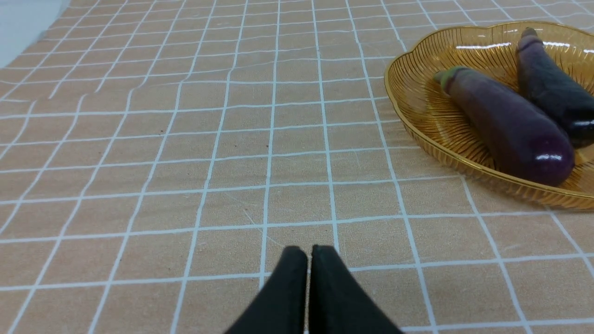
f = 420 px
The real width of the eggplant at <525, 138> is roughly 4.3 cm.
The image puts the eggplant at <525, 138> at a depth of 28.2 cm.
